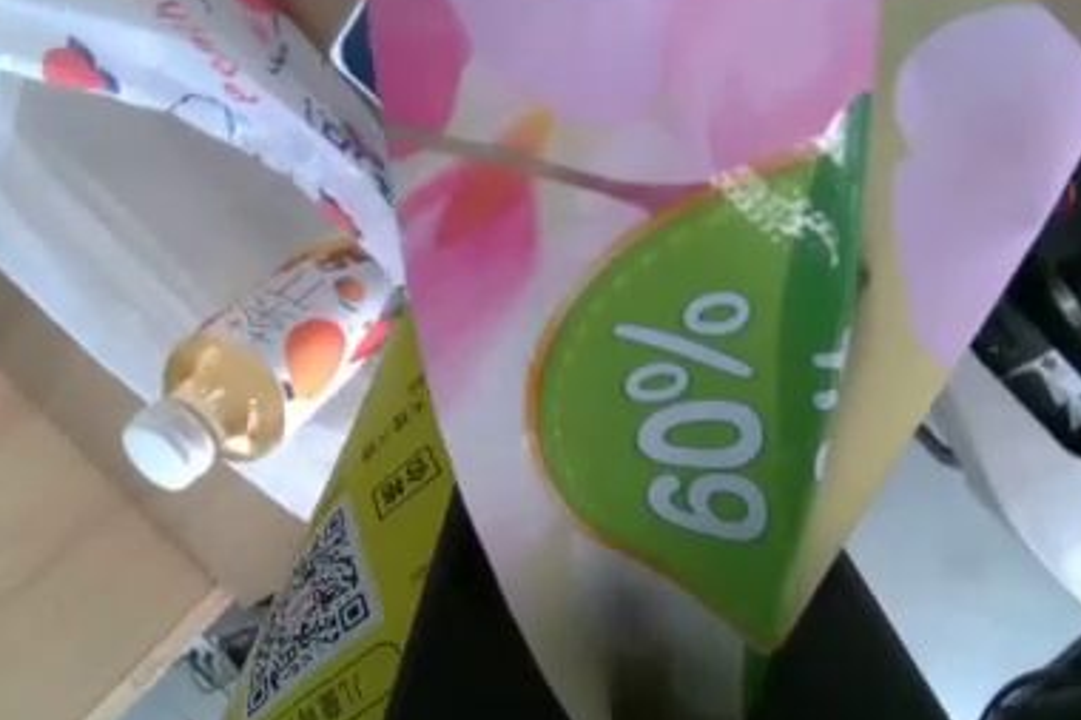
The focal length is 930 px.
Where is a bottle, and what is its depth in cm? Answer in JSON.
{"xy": [257, 368], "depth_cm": 43.4}
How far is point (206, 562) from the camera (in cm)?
88.2
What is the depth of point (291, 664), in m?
0.11
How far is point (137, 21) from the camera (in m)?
0.39
